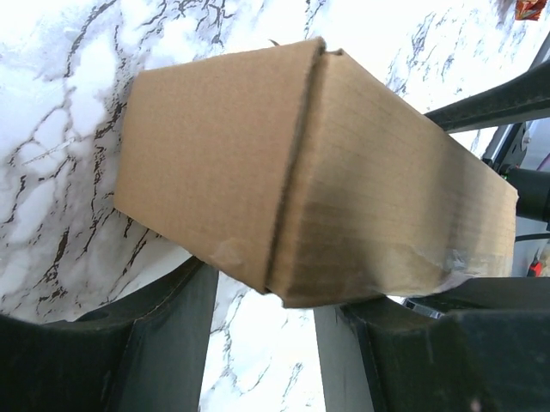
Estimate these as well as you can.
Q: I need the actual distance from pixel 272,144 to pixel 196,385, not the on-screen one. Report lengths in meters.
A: ~0.086 m
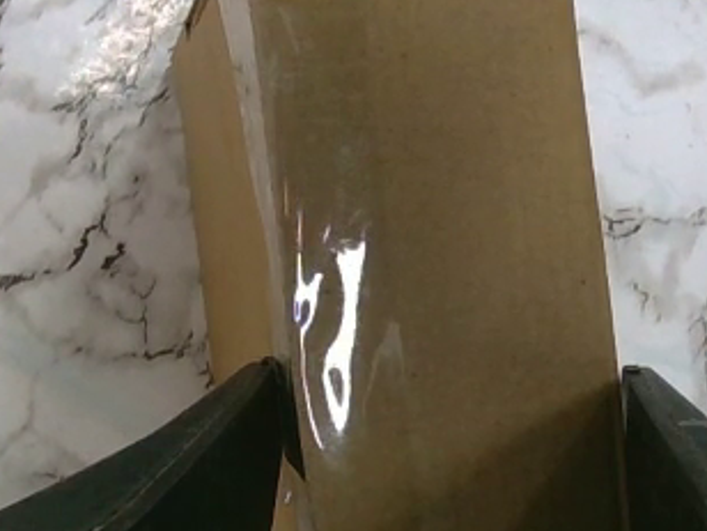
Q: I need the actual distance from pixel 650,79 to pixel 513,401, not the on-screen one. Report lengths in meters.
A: ~0.158 m
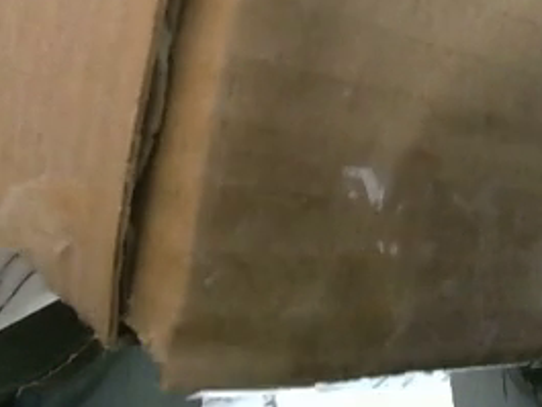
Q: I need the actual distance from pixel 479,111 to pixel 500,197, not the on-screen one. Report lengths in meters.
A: ~0.008 m
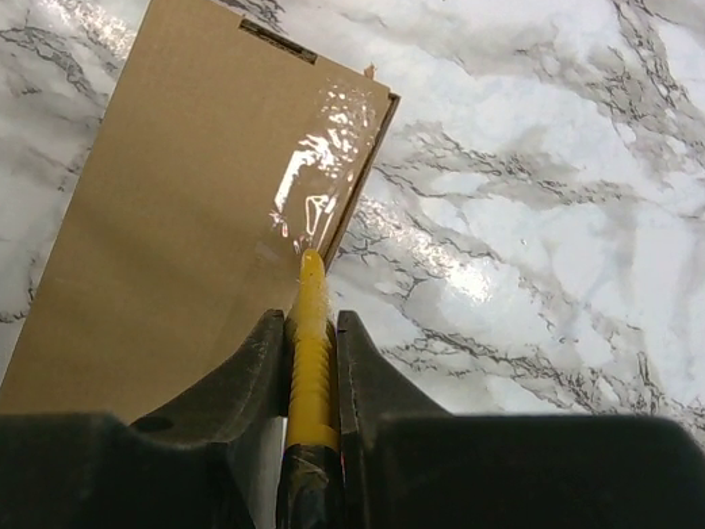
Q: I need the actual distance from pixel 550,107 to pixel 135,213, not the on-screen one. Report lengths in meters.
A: ~0.203 m
